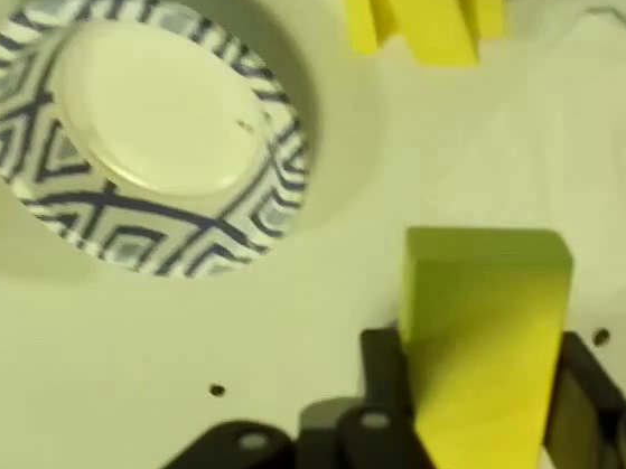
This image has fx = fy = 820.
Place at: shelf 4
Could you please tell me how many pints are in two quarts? Four pints
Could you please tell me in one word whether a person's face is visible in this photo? No
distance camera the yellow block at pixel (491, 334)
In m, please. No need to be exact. 0.15 m
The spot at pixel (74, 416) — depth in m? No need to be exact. 0.59 m
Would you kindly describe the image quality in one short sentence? The picture is rather blurry and has a yellowish tint.
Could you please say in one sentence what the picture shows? A dark gripper is at a yellow block above a pale surface, with a blue-and-white patterned paper plate or bowl and more yellow pieces nearby.
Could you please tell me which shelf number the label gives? Shelf 4
